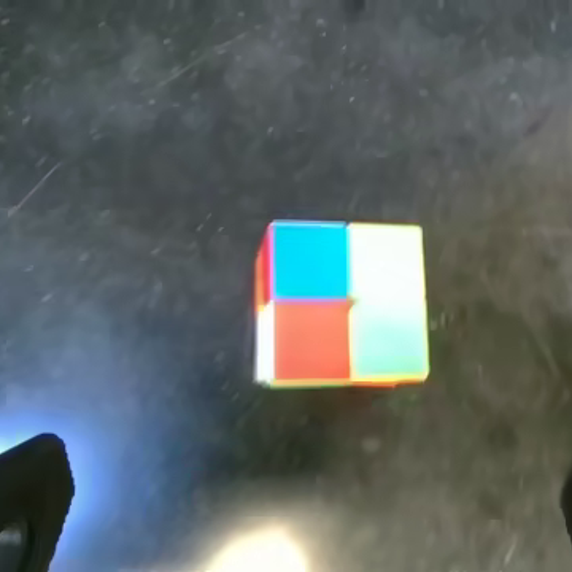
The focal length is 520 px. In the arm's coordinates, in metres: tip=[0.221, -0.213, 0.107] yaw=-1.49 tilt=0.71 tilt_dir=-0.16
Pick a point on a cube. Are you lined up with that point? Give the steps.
Cube: at (342, 302)
Where the gripper would land, going straight down: (266, 419)
Error right in the image: about 0.017 m
Error up in the image: about 0.039 m
Image right, in the arm's axes = (cos(yaw), sin(yaw)) = (cos(-1.49), sin(-1.49)) = (0.081, -0.997)
Image up, in the arm's axes = (-sin(yaw), cos(yaw)) = (0.997, 0.081)
Move = error right * image right + error up * image up = 0.017 * (0.081, -0.997) + 0.039 * (0.997, 0.081) = (0.040, -0.014) m
Target = tip + move = (0.221, -0.213) + (0.040, -0.014) = (0.261, -0.227) m
Length of the move = sqrt(0.040^2 + (-0.014)^2) = 0.042 m
Lined up (within 0.02 m)? 0.042 >= 0.02, so no
